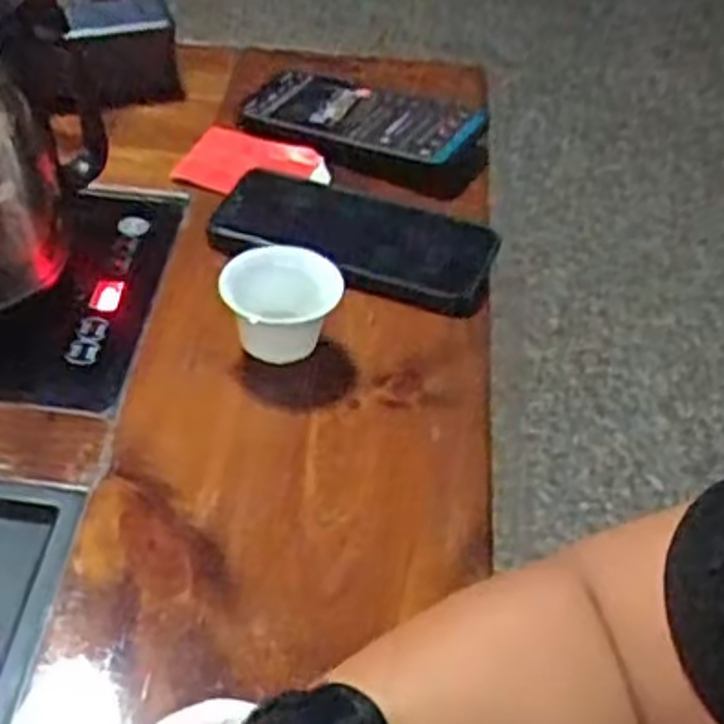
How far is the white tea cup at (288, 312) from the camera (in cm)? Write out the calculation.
Endpoints: (217, 291), (344, 291)
Actual span ≈ 6.7 cm
Span in the image = 344 - 217 = 127 px
Focal length ≈ 1040 px
Depth = focal length · actual span / span in the image = 1040 · 6.7 / 127 = 54.9 cm
